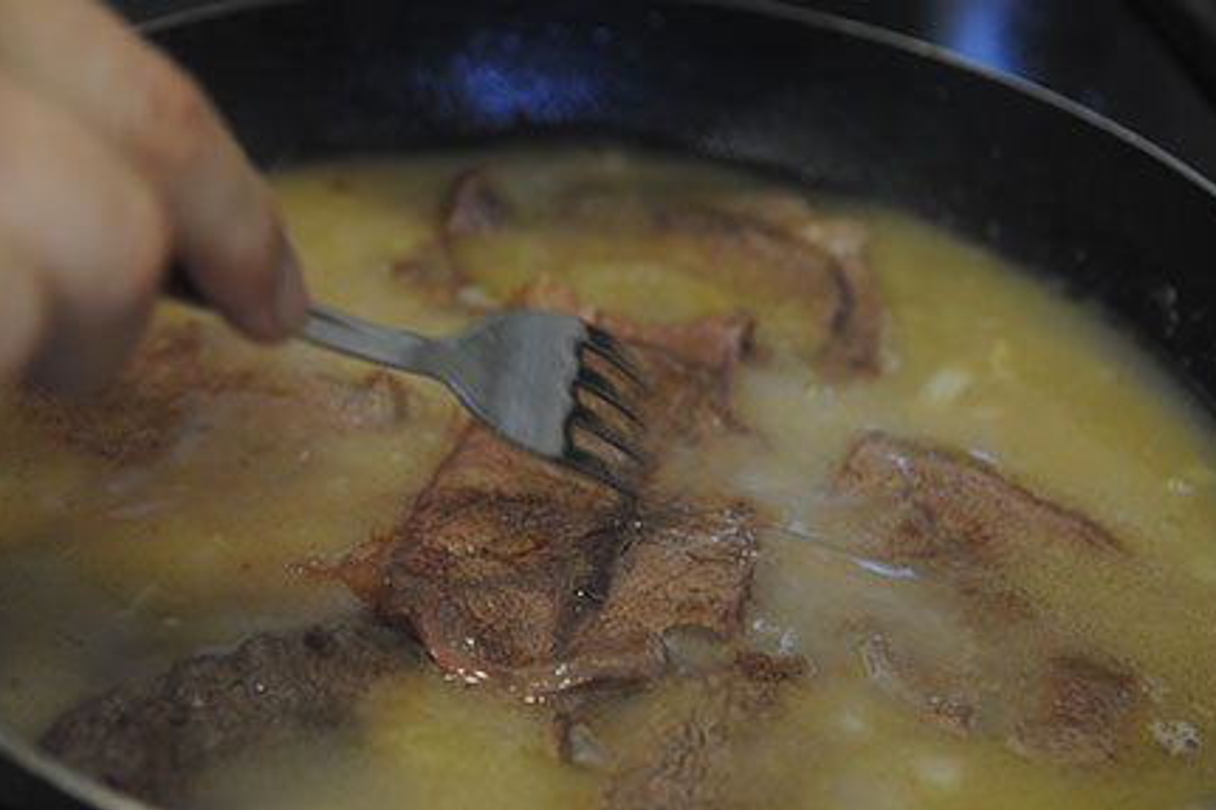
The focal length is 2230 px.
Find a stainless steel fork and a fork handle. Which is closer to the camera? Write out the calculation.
Stainless steel fork: pixel (509, 379), depth: about 43.8 cm
Fork handle: pixel (334, 331), depth: about 39.6 cm
Depths: 39.6 < 43.8
Closer: fork handle
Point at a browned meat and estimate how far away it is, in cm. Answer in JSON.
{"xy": [692, 246], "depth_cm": 55.0}
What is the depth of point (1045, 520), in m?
0.465
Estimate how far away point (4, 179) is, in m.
0.329
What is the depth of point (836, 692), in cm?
43.0
